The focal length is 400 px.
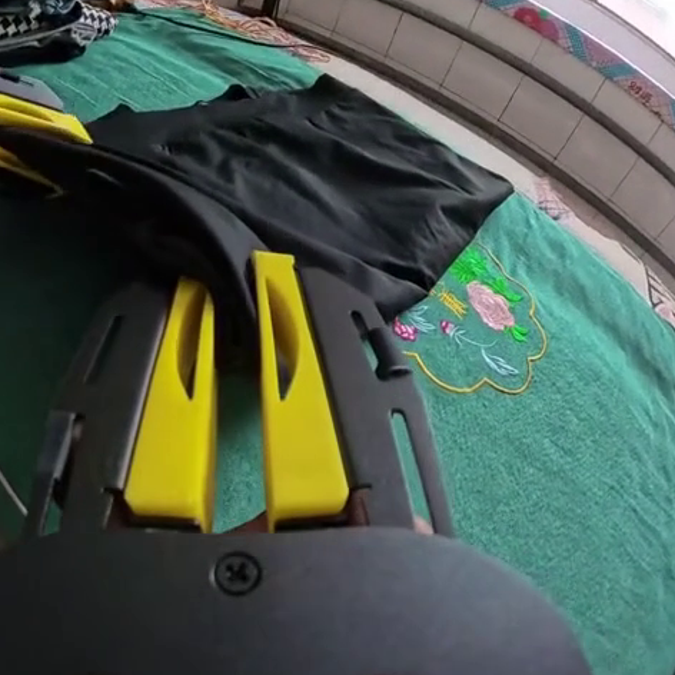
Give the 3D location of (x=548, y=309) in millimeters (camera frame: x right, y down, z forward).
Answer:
(338, -33, 606)

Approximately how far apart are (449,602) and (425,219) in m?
0.53

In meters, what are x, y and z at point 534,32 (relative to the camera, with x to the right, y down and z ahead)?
(0.835, -1.104, 1.183)

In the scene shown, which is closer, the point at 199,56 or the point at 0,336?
the point at 0,336

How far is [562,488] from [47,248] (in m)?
0.61

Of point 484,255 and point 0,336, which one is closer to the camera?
point 0,336

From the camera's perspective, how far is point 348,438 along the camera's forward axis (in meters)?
0.08

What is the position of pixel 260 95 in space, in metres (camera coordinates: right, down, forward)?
(-0.126, -0.436, 0.627)

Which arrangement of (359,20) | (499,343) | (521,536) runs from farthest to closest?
(359,20), (499,343), (521,536)

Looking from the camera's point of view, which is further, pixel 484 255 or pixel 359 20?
pixel 359 20

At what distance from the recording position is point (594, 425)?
494 millimetres

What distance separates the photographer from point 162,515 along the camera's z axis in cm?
6.1

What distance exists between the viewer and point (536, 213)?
0.77 m

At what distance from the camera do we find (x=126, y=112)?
1.510 feet

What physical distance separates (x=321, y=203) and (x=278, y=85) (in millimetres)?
455

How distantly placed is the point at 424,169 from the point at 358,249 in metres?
0.27

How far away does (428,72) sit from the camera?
1.48 m

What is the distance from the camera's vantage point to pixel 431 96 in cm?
153.9

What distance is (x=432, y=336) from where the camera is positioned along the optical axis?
48.2cm

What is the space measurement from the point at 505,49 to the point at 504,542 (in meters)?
1.68

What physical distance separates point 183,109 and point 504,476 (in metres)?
0.65

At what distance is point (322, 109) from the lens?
66.8 cm

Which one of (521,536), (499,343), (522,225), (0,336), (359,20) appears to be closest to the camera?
(0,336)
